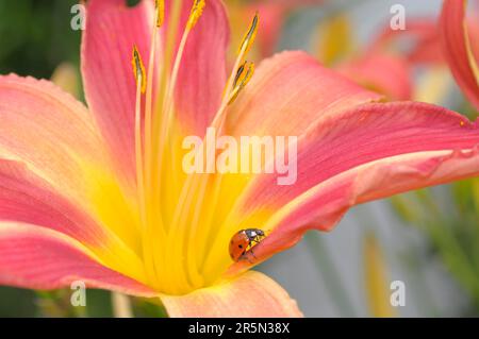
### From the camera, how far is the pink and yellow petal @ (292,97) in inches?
8.2 inches.

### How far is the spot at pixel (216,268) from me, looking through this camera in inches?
8.0 inches.

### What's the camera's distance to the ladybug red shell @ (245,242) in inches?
7.3 inches.

